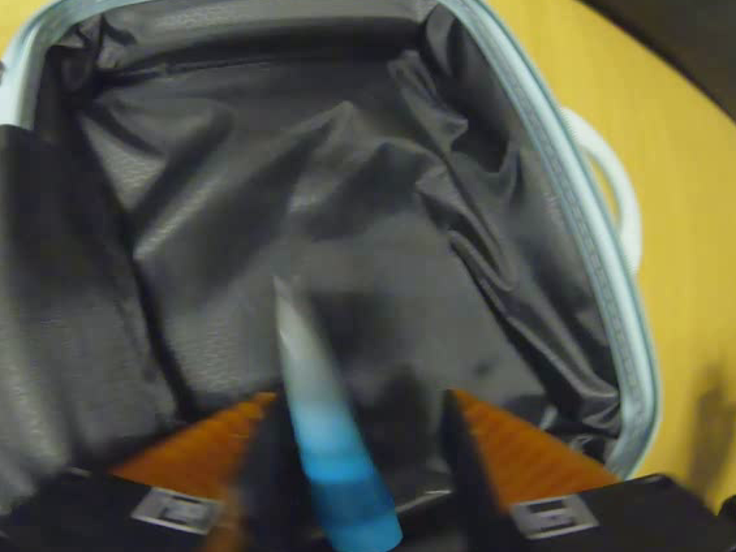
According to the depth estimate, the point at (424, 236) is 208 mm from the camera.
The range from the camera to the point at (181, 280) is 168 mm.
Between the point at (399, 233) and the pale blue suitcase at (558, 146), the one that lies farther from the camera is the point at (399, 233).
